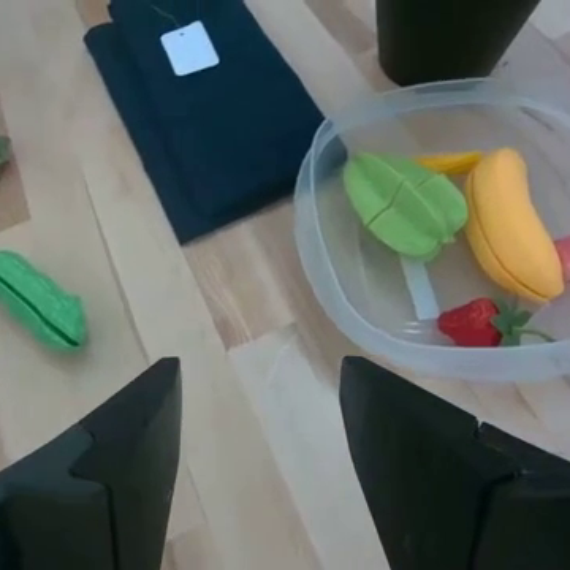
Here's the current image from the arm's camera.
The distance from the camera to the banana seen at x=513, y=222 is 10.8 in.
The true length of the banana seen at x=513, y=222, not its pixel size, is 3.3 in.
